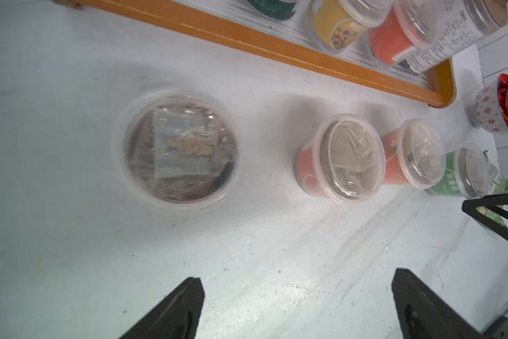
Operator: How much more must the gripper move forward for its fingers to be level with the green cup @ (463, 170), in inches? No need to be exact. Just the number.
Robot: 7
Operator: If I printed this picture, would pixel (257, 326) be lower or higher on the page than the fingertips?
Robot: lower
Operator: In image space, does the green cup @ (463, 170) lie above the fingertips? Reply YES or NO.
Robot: YES
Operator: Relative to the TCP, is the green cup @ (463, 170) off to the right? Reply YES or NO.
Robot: YES
